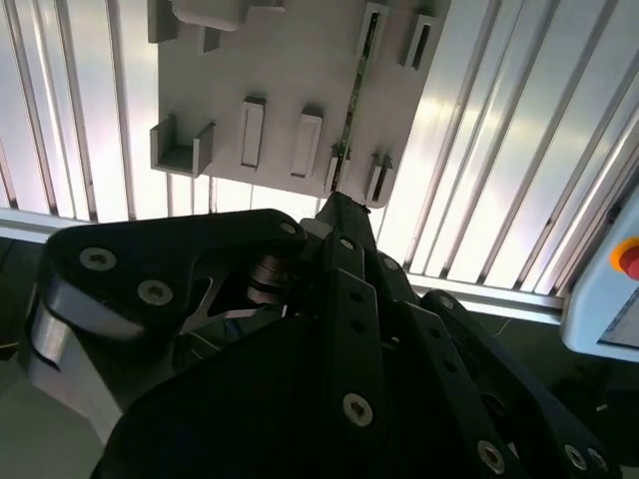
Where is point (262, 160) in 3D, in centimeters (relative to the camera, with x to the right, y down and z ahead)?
(-4.8, -6.6, 34.2)

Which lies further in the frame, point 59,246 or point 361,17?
point 361,17

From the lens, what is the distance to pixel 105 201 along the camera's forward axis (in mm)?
382

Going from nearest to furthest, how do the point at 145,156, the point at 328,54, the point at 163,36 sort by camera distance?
1. the point at 163,36
2. the point at 328,54
3. the point at 145,156

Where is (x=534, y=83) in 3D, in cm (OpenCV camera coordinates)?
(17.0, -12.0, 30.7)

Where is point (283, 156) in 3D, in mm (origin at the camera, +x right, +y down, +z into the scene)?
(-30, -69, 339)

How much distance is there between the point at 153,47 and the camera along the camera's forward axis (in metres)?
0.307

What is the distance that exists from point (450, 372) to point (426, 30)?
257 mm

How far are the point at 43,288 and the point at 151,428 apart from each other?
1.42 inches

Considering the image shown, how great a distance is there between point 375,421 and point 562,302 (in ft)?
1.419

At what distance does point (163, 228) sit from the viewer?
0.090 m

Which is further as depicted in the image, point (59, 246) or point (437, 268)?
point (437, 268)

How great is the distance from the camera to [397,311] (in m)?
0.107

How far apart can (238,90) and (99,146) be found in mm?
143

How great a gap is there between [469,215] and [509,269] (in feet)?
0.265

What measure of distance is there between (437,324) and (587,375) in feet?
5.778

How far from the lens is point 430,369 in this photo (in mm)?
84

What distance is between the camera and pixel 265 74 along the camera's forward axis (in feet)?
1.003

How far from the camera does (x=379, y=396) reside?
0.231 feet

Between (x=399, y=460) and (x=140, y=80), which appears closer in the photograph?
(x=399, y=460)

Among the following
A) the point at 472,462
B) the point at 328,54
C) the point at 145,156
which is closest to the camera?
the point at 472,462

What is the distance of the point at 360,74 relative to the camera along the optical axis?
0.300 m

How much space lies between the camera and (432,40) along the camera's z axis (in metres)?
0.271
